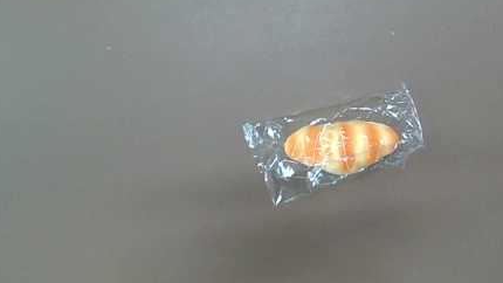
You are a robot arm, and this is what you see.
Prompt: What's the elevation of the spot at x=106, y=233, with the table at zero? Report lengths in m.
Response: 0.000 meters.

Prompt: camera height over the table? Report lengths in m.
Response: 0.524 meters.

